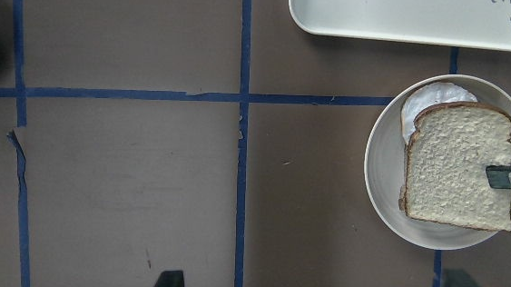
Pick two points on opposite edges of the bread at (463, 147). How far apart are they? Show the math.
True size ≈ 13.0 cm
Opposite edges: (455, 225), (468, 102)
Apparent size = √((468 - 455)² + (225 - 102)²) = 124 px
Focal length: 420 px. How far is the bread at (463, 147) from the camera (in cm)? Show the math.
Distance = focal length · true size / apparent size = 420 · 13.0 / 124 = 44.0 cm
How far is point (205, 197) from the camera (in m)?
0.48
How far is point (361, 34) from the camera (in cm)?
46.8
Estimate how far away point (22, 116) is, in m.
0.46
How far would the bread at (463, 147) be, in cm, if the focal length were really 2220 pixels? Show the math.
Distance = focal length · true size / apparent size = 2220 · 13.0 / 124 = 232.7 cm
